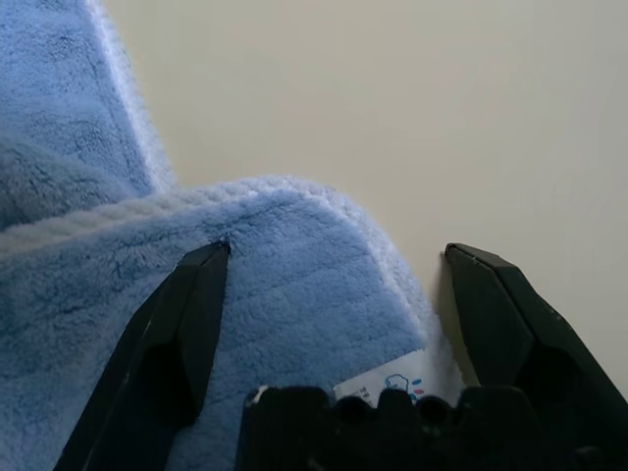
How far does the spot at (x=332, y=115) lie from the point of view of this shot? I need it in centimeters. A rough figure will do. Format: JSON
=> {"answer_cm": 15}
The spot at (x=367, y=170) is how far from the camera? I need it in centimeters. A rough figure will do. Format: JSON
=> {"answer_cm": 14}
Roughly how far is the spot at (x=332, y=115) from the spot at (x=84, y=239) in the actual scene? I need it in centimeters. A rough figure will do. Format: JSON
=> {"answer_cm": 10}
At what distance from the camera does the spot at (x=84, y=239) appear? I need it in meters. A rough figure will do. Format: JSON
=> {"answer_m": 0.11}
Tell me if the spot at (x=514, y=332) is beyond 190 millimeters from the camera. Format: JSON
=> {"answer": false}
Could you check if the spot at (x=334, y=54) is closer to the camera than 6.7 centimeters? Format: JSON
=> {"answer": false}
